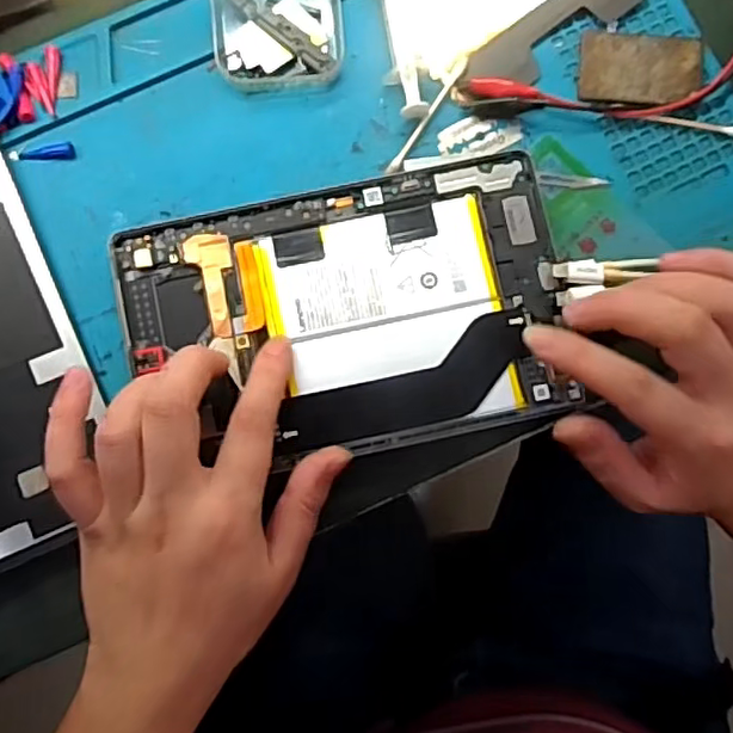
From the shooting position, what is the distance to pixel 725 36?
0.359 meters

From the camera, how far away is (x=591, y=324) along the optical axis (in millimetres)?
301

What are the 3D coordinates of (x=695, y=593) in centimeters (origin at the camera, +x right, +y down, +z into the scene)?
(27.0, 18.7, 58.5)

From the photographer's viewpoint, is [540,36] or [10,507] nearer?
[10,507]

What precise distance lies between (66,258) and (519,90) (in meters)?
0.239

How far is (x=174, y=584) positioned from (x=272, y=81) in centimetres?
24.3

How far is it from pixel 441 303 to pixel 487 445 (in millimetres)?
71

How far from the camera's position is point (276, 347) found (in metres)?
0.330

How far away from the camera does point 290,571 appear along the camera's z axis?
307mm

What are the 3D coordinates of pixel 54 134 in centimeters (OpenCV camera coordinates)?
(-15.5, -11.5, 35.3)

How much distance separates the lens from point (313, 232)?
34.5 centimetres

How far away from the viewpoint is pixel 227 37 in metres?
0.353

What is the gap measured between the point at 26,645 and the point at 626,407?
29.7 centimetres

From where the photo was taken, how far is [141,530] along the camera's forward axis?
289 millimetres

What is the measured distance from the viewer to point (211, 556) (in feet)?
0.939

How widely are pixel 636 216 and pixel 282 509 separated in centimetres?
22.1

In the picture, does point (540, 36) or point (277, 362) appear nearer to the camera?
point (277, 362)

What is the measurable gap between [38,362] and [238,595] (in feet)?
0.473

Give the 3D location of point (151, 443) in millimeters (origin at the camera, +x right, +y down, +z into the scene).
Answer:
(-85, 31, 283)

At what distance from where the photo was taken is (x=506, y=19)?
360mm
